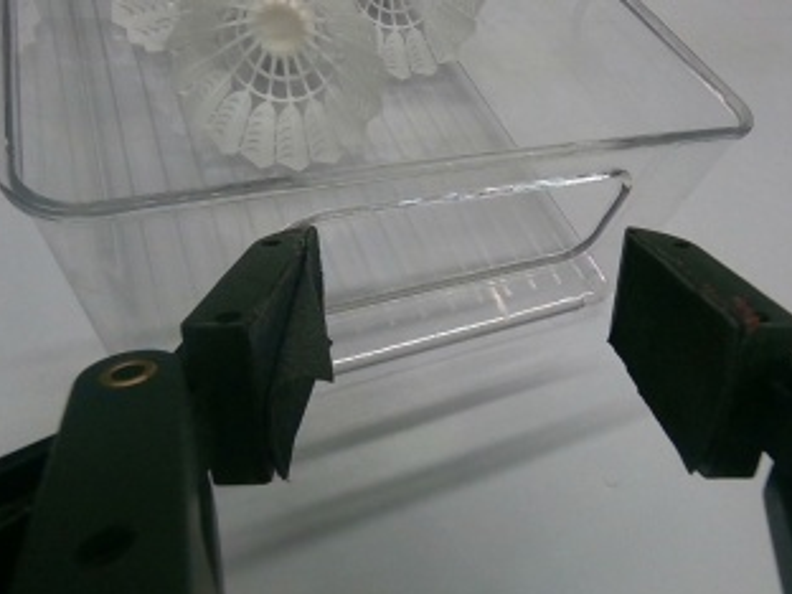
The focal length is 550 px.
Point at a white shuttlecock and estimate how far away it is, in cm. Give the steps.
Position in the image: (280, 77)
Edges: (178, 85), (382, 85)
Apparent span = 382 - 178 = 204 px
Real span ≈ 7.8 cm
Distance from the camera = focal length · real span / apparent span = 550 · 7.8 / 204 = 21.0 cm
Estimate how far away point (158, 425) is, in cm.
6.4
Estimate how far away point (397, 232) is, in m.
0.187
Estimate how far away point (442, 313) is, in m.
0.171
